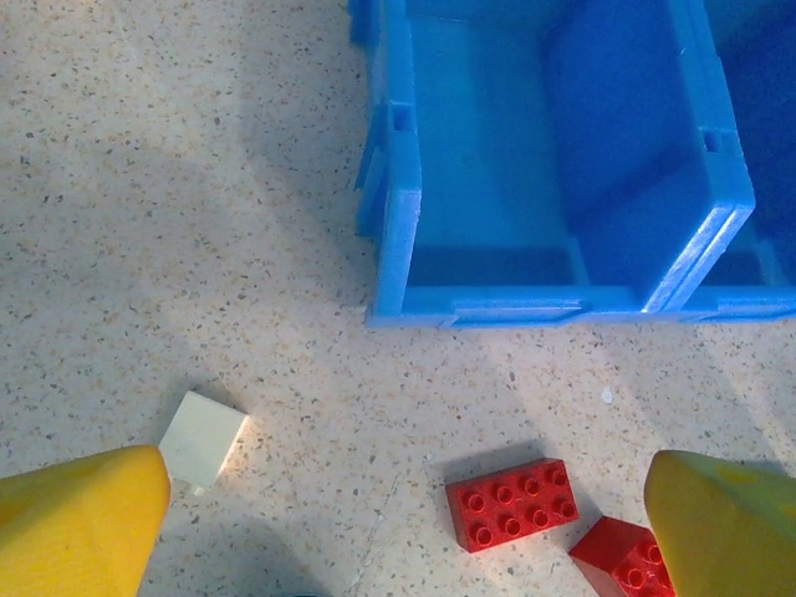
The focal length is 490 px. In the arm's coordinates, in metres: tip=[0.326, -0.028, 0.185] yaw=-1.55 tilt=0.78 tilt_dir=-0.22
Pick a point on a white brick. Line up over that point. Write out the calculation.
White brick: pixel (203, 435)
Spot straight below the gripper: (329, 451)
Error right in the image ≈ -0.062 m
Error up in the image ≈ 0.007 m
Image right, in the arm's axes = (cos(yaw), sin(yaw)) = (cos(-1.55), sin(-1.55)) = (0.021, -1.000)
Image up, in the arm's axes = (-sin(yaw), cos(yaw)) = (1.000, 0.021)
Move = error right · image right + error up · image up = -0.062 · (0.021, -1.000) + 0.007 · (1.000, 0.021) = (0.006, 0.062) m
Target = tip + move = (0.326, -0.028) + (0.006, 0.062) = (0.332, 0.034) m
Distance to move = √(0.006² + 0.062²) = 0.062 m
Lined up before moving (within 0.02 m)? 0.062 ≥ 0.02, so no
